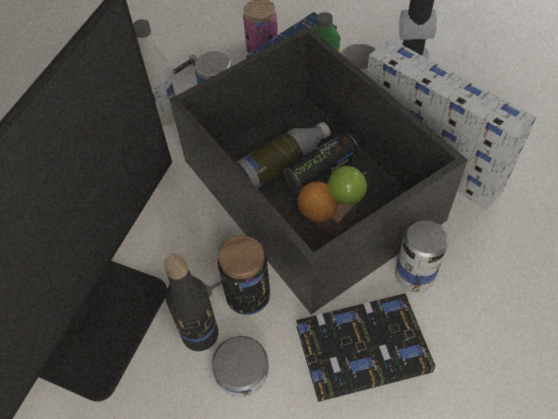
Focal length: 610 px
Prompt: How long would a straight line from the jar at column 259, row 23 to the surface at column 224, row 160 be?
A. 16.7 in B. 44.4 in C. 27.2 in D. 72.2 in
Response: A

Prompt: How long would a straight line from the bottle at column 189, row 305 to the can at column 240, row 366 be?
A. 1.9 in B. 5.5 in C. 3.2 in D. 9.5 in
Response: B

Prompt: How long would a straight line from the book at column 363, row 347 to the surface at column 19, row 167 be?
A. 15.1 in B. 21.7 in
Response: B

